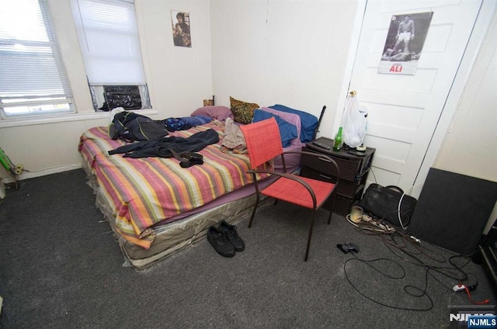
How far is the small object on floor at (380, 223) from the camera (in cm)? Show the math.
Edges: (362, 218), (395, 231)
True size across the line of sight ≈ 34.9 cm
Size in pixels = sqrt((395 - 362)^2 + (231 - 218)^2) = 35 px
Focal length ≈ 210 px
Distance from the camera = focal length * true size / size in pixels = 210 * 34.9 / 35 = 209.4 cm
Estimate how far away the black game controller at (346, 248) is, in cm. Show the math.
Edges: (337, 248), (358, 247)
True size across the line of sight ≈ 17.0 cm
Size in pixels = sqrt((358 - 337)^2 + (248 - 247)^2) = 21 px
Distance from the camera = focal length * true size / size in pixels = 210 * 17.0 / 21 = 170.0 cm
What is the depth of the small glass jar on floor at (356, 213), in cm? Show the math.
Edges: (356, 205), (356, 223)
True size across the line of sight ≈ 17.9 cm
Size in pixels = 223 - 205 = 18 px
Distance from the camera = focal length * true size / size in pixels = 210 * 17.9 / 18 = 208.8 cm
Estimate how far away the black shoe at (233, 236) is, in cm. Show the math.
Edges: (222, 220), (243, 250)
True size across the line of sight ≈ 31.2 cm
Size in pixels = sqrt((243 - 222)^2 + (250 - 220)^2) = 37 px
Distance from the camera = focal length * true size / size in pixels = 210 * 31.2 / 37 = 177.1 cm
